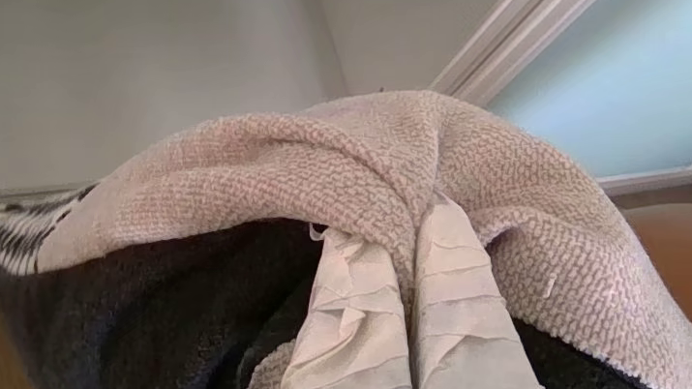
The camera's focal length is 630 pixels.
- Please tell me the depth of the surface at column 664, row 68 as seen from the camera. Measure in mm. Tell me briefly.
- In camera coordinates, the surface at column 664, row 68 has a depth of 798 millimeters.
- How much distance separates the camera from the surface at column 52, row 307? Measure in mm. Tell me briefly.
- The camera is separated from the surface at column 52, row 307 by 139 millimeters.
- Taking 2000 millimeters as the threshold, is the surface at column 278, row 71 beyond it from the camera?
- No.
